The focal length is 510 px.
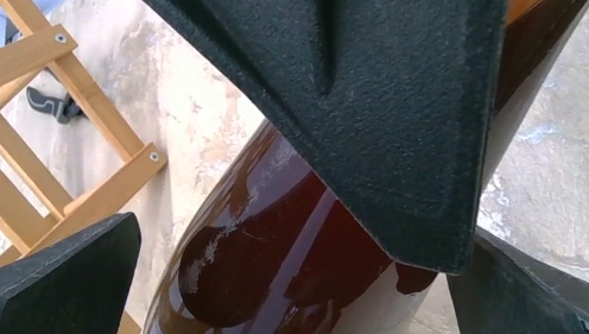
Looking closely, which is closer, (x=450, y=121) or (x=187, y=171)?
(x=450, y=121)

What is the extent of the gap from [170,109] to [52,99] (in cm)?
18.7

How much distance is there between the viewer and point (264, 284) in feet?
0.41

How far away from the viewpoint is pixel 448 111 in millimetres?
68

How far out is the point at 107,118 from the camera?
1.240 feet

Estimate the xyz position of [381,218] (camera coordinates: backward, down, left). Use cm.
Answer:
(-8.2, 0.8, -1.4)

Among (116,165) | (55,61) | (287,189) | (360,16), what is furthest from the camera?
(116,165)

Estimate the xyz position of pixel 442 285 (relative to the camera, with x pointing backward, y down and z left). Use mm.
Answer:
(-242, 56, -70)

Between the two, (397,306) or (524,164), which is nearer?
(397,306)

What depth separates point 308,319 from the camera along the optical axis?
0.413ft

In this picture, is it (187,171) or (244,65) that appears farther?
(187,171)

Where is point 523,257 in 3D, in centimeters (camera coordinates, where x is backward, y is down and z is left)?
(-11.0, 2.0, -5.0)

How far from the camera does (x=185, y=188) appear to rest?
0.38 meters

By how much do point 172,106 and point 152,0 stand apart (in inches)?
13.35

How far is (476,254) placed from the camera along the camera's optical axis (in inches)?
4.68

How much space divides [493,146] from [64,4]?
598 millimetres

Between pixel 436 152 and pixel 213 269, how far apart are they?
0.255 feet

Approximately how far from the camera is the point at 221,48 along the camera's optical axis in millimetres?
77

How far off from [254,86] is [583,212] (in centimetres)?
18.5

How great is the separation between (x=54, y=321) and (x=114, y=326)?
0.03 meters

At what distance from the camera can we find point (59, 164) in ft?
1.65

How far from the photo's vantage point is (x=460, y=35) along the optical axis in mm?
61

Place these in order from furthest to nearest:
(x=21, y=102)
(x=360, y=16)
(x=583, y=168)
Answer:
1. (x=21, y=102)
2. (x=583, y=168)
3. (x=360, y=16)
